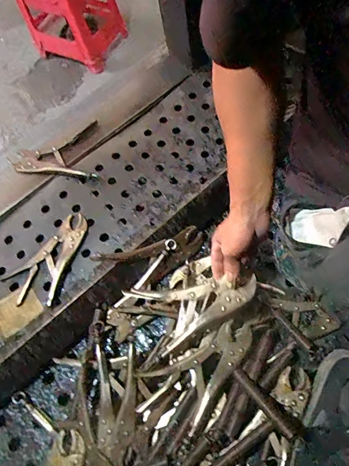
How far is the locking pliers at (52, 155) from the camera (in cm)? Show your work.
Edge pixels: (17, 172), (92, 172)
Physical size parallel to the image plane ≈ 17.8 cm
Size in the image = 92 − 17 = 75 px
Focal length ≈ 350 px
Distance = focal length × physical size ÷ size in the image = 350 × 17.8 ÷ 75 = 83.1 cm
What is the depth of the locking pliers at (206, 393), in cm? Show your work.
Edge pixels: (247, 322), (191, 435)
Physical size parallel to the image plane ≈ 21.7 cm
Size in the image = √((247 − 191)² + (435 − 322)²) = 126 px
Distance = focal length × physical size ÷ size in the image = 350 × 21.7 ÷ 126 = 60.3 cm
